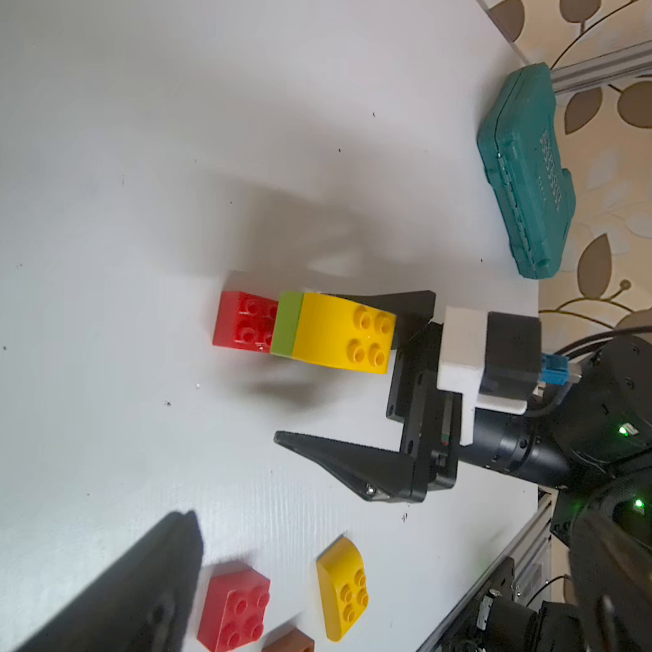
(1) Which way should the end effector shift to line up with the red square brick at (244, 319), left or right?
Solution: left
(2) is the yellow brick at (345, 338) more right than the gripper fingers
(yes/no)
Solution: no
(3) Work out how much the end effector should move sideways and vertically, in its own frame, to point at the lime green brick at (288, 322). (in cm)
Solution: 5.2 centimetres left; 2.7 centimetres down
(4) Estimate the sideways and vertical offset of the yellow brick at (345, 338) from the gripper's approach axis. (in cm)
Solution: 2.1 centimetres left; 3.0 centimetres down
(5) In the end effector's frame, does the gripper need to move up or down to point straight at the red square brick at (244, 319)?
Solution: down
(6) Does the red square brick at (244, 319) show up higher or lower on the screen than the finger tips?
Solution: higher
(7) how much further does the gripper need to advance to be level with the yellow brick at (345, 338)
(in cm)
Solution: around 12.4 centimetres
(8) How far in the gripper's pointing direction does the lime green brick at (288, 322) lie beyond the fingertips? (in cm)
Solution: around 13.4 centimetres
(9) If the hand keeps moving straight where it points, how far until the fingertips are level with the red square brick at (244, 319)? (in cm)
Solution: around 16.0 centimetres
